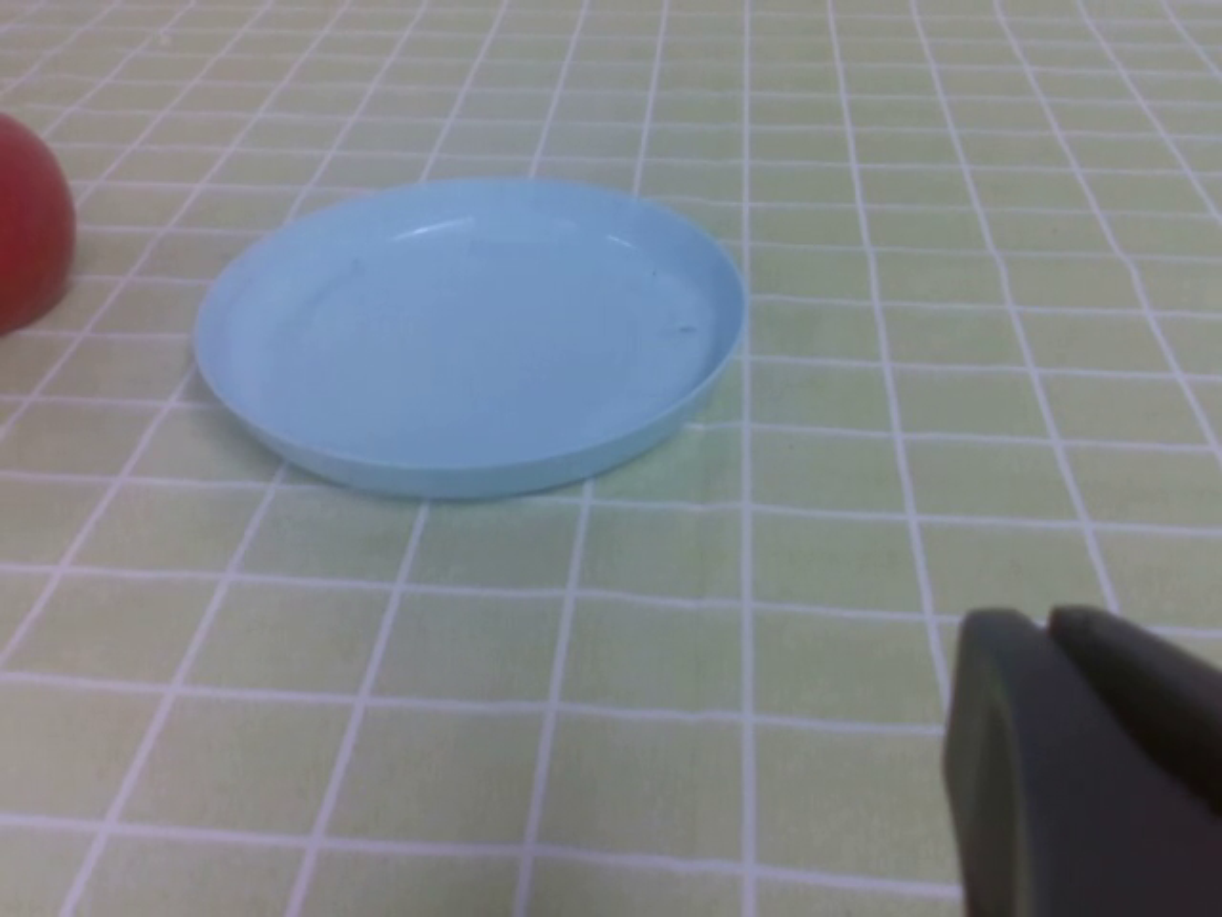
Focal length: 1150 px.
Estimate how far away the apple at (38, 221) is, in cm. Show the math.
Actual span ~ 6.8 cm
Opposite edges: (38, 138), (38, 319)
Span in pixels = 319 - 138 = 181 px
Depth = focal length * actual span / span in pixels = 1150 * 6.8 / 181 = 43.2 cm
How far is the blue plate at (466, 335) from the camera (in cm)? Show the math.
Actual span ~ 18.9 cm
Opposite edges: (196, 353), (741, 326)
Span in pixels = sqrt((741 - 196)**2 + (353 - 326)**2) = 546 px
Depth = focal length * actual span / span in pixels = 1150 * 18.9 / 546 = 39.8 cm
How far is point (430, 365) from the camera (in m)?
0.415
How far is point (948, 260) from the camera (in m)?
0.474
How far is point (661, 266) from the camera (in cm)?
46.1
